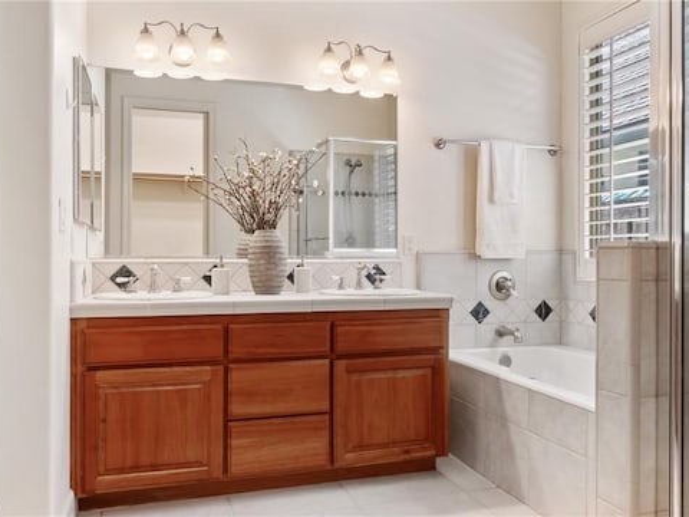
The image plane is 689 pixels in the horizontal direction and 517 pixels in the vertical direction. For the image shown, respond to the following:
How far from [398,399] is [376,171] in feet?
4.15

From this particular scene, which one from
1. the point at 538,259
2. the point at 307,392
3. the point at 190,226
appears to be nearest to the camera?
the point at 307,392

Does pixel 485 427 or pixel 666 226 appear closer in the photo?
pixel 666 226

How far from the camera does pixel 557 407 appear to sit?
229 cm

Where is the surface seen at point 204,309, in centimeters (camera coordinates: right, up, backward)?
(-56, -20, -242)

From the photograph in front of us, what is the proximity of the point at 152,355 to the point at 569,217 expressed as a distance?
2.50m

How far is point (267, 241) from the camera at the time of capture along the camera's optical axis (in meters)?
2.79

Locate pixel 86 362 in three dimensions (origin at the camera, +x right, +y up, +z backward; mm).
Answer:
(-963, -389, -2272)

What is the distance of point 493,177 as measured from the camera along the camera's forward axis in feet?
11.3

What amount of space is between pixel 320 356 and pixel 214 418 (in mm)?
495

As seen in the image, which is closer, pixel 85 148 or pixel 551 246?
pixel 85 148

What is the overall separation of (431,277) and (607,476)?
1549mm

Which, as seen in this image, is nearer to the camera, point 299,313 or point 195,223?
point 299,313

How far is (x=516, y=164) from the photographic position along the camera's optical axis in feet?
11.4

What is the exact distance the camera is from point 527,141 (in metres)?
3.60

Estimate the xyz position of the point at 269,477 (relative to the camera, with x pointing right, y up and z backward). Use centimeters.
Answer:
(-32, -93, -259)

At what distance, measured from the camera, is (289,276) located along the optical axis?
10.3ft

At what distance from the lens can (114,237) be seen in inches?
115

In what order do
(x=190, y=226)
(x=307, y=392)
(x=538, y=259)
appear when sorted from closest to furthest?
(x=307, y=392) → (x=190, y=226) → (x=538, y=259)

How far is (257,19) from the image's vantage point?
3156mm

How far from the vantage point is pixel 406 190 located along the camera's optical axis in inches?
133

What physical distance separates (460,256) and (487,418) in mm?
1019

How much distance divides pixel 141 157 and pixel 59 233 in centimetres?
106
